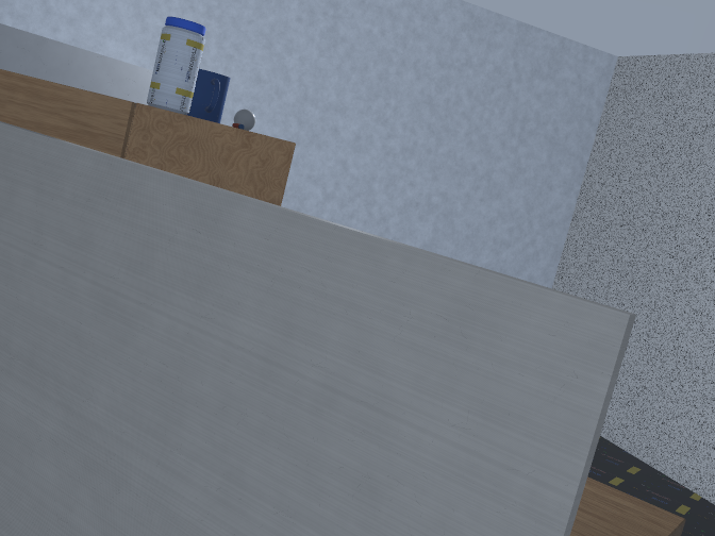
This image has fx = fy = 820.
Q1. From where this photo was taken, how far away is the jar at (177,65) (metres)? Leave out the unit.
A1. 1.32

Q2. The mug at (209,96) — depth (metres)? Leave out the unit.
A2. 1.47

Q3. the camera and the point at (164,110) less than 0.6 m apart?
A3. No

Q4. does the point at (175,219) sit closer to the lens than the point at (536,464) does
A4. No

